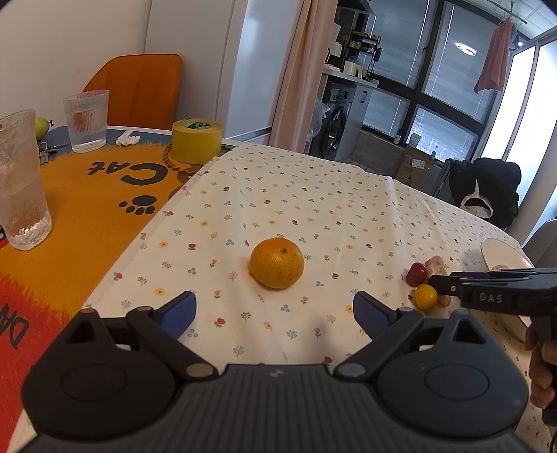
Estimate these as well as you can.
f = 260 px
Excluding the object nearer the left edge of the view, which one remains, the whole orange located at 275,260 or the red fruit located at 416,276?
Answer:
The red fruit
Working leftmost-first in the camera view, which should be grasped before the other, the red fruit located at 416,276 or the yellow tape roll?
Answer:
The yellow tape roll
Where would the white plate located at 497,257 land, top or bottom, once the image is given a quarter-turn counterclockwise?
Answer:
Top
